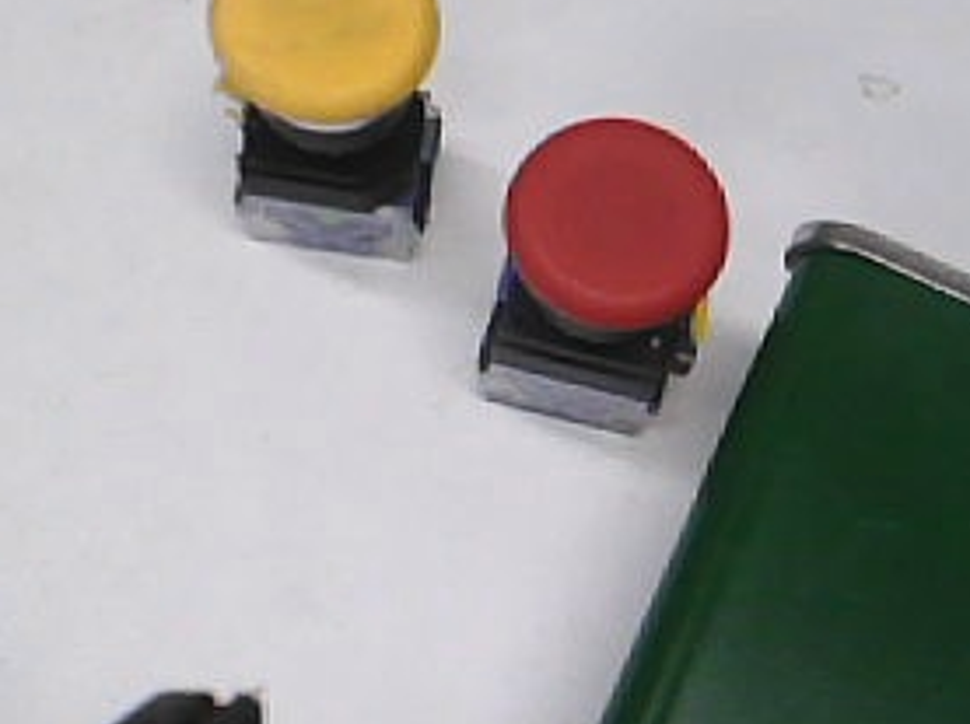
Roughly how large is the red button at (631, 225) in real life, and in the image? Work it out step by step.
True size ≈ 3.7 cm
Edges: (506, 225), (726, 225)
Apparent size = 726 − 506 = 220 px
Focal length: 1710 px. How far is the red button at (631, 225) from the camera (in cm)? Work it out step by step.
Depth = focal length × true size / apparent size = 1710 × 3.7 / 220 = 28.8 cm
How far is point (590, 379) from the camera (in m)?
0.33
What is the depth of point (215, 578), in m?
0.33
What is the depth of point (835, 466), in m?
0.29
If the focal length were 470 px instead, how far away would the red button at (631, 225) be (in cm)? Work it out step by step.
Depth = focal length × true size / apparent size = 470 × 3.7 / 220 = 7.9 cm
